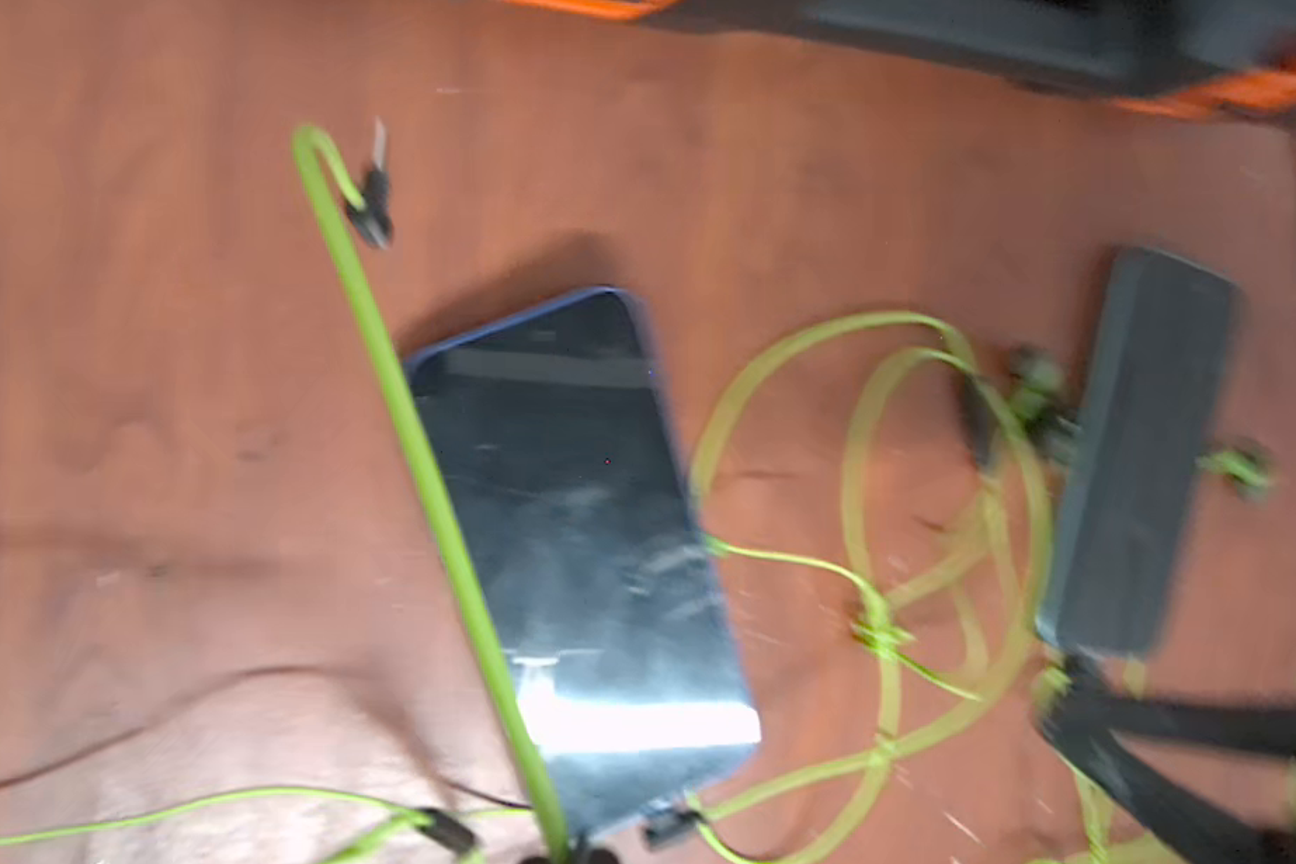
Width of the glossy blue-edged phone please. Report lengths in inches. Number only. 2.6
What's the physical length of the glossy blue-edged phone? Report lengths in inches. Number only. 5.8
